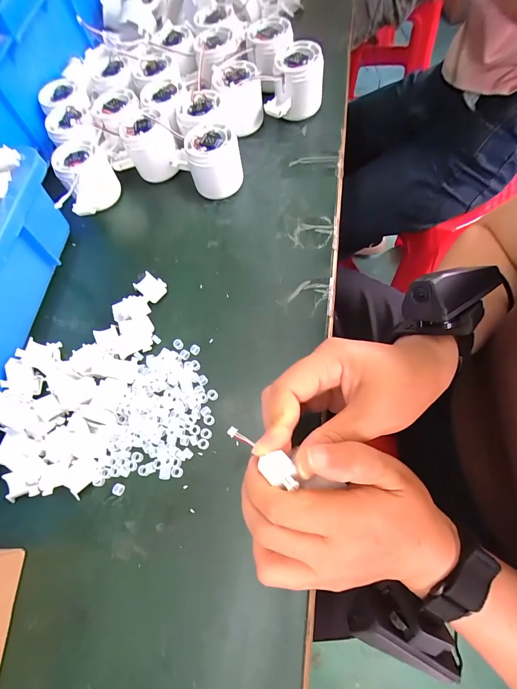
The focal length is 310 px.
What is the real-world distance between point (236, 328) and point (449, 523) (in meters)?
0.237

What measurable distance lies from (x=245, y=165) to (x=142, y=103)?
0.135 meters

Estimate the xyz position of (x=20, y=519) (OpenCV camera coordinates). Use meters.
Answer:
(-0.207, 0.154, 0.249)

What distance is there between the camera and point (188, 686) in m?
0.179

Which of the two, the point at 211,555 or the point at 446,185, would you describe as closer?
the point at 211,555

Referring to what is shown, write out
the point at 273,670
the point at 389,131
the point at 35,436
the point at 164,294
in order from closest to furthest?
the point at 273,670
the point at 35,436
the point at 164,294
the point at 389,131

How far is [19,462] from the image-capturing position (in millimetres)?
262

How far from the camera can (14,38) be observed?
404 mm

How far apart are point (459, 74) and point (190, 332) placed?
638 mm

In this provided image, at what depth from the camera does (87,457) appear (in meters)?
0.262

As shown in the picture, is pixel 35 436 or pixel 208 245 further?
pixel 208 245

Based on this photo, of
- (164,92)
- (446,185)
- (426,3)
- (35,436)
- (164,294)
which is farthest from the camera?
(426,3)

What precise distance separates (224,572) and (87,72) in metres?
0.596

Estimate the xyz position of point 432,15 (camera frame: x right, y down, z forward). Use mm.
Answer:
(636, -1172, 1335)

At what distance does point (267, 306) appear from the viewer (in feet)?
1.062

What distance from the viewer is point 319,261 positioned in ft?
1.102

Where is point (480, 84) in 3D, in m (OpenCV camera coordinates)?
(0.368, -0.419, 0.587)

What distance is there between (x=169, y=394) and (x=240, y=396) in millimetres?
65

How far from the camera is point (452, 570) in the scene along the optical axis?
0.173m

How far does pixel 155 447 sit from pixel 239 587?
130 millimetres

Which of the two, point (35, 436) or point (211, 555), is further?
point (35, 436)

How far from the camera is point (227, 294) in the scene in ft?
1.093

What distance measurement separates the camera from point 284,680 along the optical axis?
174 mm
